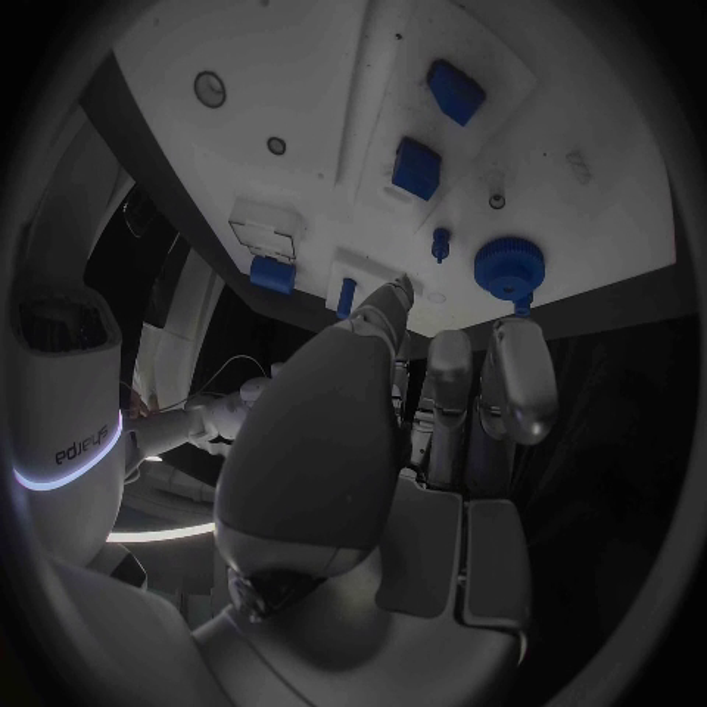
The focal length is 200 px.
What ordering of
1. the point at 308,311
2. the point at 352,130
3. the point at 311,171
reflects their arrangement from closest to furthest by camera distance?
1. the point at 352,130
2. the point at 311,171
3. the point at 308,311

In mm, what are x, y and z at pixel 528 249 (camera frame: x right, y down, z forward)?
(125, -62, 108)

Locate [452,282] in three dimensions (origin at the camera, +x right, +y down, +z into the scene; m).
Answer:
(0.102, -0.062, 0.197)

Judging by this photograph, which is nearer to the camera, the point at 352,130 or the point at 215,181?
the point at 352,130

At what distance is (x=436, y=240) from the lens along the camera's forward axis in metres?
0.141

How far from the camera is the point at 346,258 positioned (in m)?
0.202

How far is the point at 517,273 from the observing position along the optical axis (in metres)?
0.121

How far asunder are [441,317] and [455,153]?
0.228 metres

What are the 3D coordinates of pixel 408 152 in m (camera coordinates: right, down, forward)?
(0.025, -0.080, 0.079)

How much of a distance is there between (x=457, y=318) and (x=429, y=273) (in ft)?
0.347

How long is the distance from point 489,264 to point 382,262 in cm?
10.8

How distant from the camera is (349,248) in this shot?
19.6cm

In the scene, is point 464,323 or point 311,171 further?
point 464,323

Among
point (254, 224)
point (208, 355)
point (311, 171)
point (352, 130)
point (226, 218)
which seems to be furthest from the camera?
point (208, 355)

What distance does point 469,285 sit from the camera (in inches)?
7.50

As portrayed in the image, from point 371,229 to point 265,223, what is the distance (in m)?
0.096

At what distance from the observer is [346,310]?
22.4 centimetres

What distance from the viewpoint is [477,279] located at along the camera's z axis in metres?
0.158

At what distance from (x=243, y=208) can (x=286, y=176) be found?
0.197ft

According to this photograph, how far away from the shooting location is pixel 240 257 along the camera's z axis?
0.269 metres

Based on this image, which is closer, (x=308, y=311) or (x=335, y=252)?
(x=335, y=252)

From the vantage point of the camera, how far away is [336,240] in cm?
19.0

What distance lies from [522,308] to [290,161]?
0.215 metres
